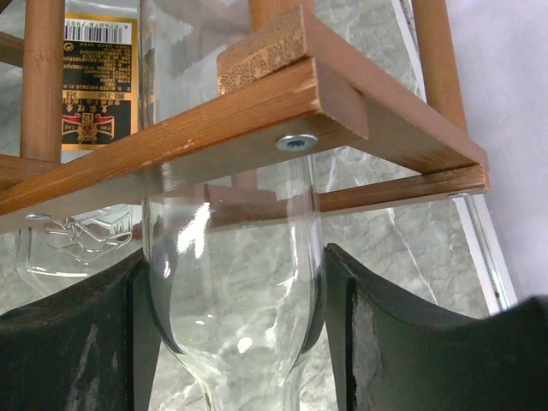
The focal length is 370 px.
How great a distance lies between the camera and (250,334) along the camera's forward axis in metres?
0.11

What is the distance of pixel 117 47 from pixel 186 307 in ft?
0.47

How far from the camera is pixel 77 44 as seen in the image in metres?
0.18

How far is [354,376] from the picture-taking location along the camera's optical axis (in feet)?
0.26

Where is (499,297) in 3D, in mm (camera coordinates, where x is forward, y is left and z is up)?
(310, -186, -76)

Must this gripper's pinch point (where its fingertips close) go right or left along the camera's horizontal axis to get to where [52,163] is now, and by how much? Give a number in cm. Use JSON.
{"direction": "left", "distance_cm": 6.4}

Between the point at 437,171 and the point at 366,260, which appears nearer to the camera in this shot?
the point at 437,171

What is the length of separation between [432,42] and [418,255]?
7.49 inches

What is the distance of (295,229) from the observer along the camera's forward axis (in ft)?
0.35

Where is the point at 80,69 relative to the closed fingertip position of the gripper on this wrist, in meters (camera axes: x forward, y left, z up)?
(0.027, 0.084, 0.084)

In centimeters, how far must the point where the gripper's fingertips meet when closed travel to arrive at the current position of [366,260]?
17.0

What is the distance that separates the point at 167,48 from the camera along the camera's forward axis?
0.374 feet

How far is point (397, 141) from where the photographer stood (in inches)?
3.95

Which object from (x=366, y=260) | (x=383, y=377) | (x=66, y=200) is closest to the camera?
(x=383, y=377)

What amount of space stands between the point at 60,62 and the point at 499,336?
153 mm

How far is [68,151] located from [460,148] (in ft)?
0.54

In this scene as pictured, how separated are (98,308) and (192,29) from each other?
3.26 inches

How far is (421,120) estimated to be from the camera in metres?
0.09

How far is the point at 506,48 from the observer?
0.30m

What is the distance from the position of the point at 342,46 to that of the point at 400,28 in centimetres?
31.7

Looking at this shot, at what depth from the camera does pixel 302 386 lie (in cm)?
27.3

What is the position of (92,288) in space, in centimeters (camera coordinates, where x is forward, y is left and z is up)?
(9.2, 4.6, -2.1)

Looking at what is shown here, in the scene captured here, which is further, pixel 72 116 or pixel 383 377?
pixel 72 116

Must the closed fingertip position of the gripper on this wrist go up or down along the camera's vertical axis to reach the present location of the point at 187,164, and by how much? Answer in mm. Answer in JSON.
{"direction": "up", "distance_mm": 27}

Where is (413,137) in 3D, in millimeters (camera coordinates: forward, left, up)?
(99, -37, 18)

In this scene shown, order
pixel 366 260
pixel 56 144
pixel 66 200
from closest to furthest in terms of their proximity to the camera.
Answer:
pixel 66 200, pixel 56 144, pixel 366 260

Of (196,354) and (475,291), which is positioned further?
(475,291)
